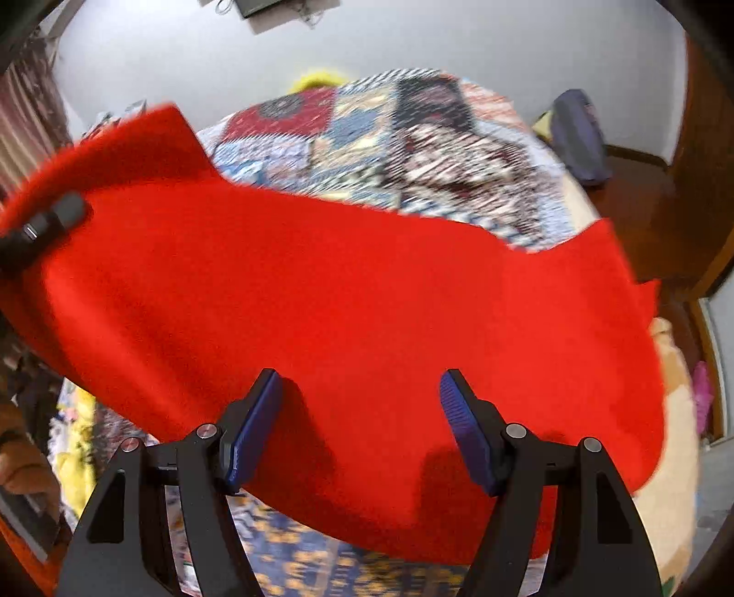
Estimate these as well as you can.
Is it the point at column 350, row 125 or the point at column 550, row 140 that's farther from the camera? Answer: The point at column 550, row 140.
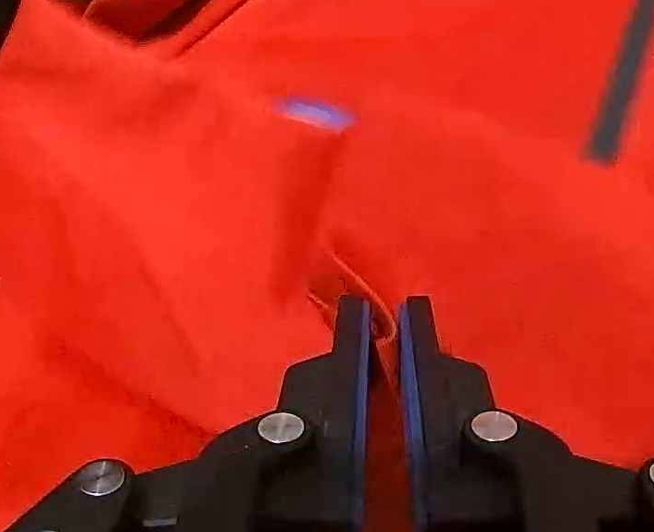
Is it the point at column 587, row 44 or the point at column 471, row 390 that's farther from the camera? Answer: The point at column 587, row 44.
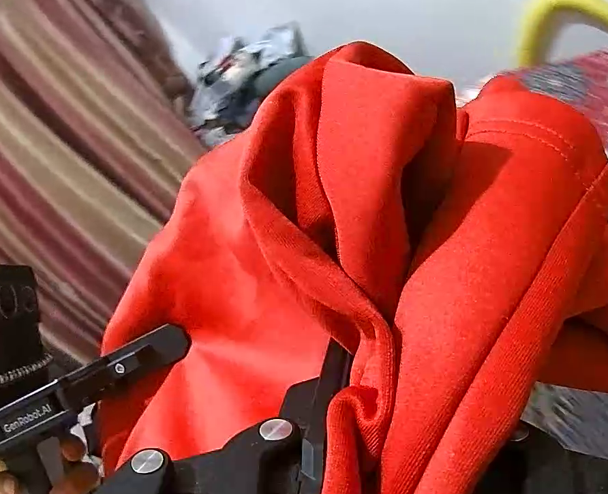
Is it the point at column 112, row 197 or the point at column 431, row 316 that's farther from the camera? Answer: The point at column 112, row 197.
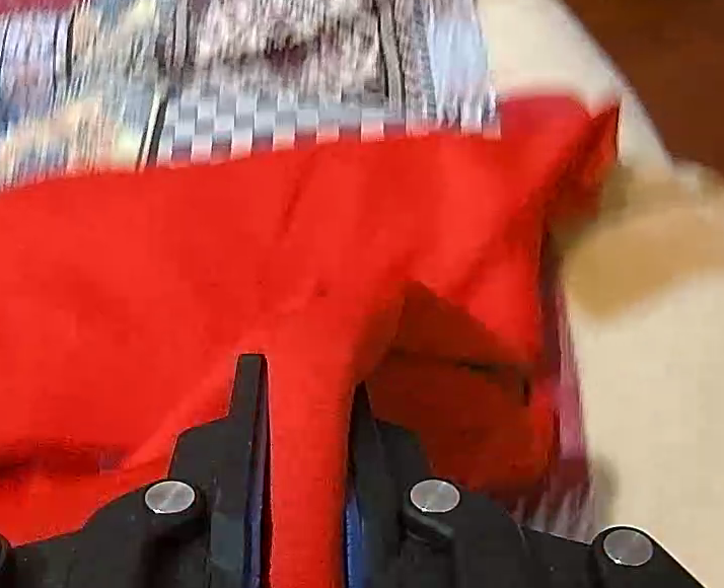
Is it the point at column 113, row 544 or the point at column 96, row 456 that's farther from the camera? Answer: The point at column 96, row 456.
